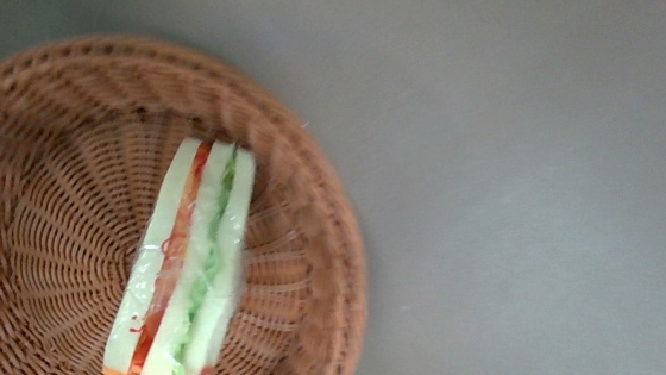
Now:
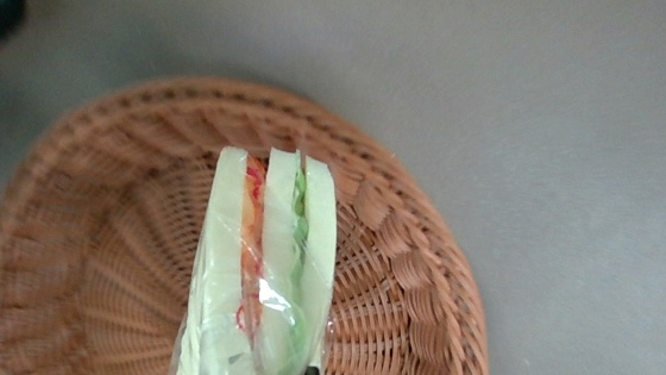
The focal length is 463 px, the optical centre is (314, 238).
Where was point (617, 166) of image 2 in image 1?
[481, 149]
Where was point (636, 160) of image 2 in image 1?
[495, 146]
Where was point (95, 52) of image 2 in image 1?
[36, 3]
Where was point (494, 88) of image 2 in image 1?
[390, 76]
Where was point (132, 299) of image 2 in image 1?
[60, 237]
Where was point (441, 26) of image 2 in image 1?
[351, 19]
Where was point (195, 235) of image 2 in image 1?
[125, 183]
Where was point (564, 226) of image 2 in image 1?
[438, 196]
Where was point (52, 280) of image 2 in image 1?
out of view
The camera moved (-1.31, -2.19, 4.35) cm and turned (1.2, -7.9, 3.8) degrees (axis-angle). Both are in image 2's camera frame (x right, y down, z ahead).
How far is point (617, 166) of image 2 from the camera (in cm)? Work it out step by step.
In image 1: (481, 149)
Lens distortion: small
With the camera's turn undone = (481, 149) rotated by (-1.2, 7.9, -3.8) degrees = (550, 140)
Shift in x = 550 - 617 = -67 px
Pixels from centre = 550 - 314 = 236 px
Depth = (focal length · move right - pixels from centre · move ahead) / shift = (463 · (-1.31) - 236 · 4.35) / (-67) = (-606.53 - 1026.6) / (-67) = -1633.13 / (-67) = 24.4 cm
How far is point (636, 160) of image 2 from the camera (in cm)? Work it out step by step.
In image 1: (495, 146)
Lens distortion: small
With the camera's turn undone = (495, 146) rotated by (-1.2, 7.9, -3.8) degrees = (565, 136)
Shift in x = 565 - 636 = -71 px
Pixels from centre = 565 - 314 = 251 px
Depth = (focal length · move right - pixels from centre · move ahead) / shift = (463 · (-1.31) - 251 · 4.35) / (-71) = (-606.53 - 1091.85) / (-71) = -1698.38 / (-71) = 23.9 cm
